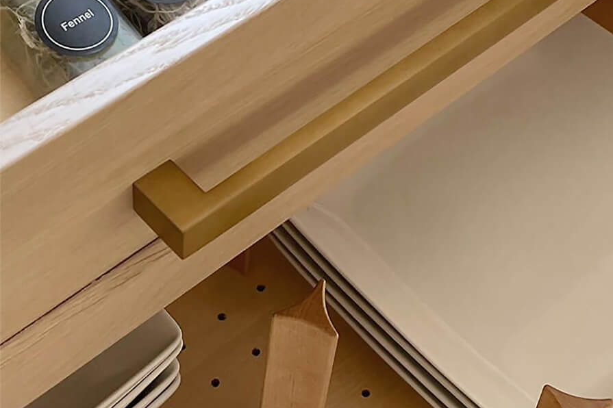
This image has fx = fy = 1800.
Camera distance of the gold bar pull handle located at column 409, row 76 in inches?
Looks like 35.9 inches.
